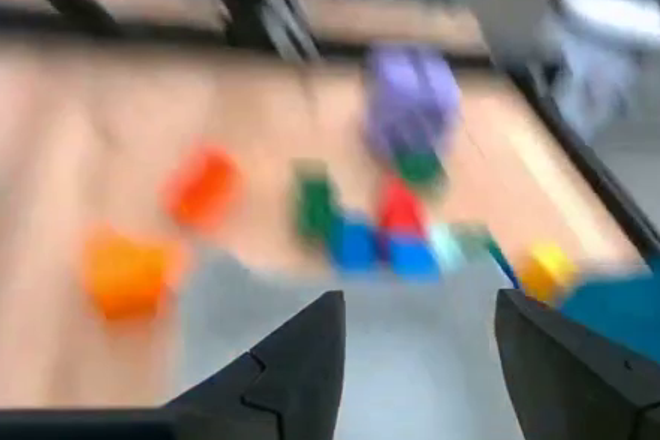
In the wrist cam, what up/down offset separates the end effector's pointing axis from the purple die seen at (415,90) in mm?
In the eye-in-hand camera, the up/down gap between the gripper's aim and the purple die seen at (415,90) is 15 millimetres up.
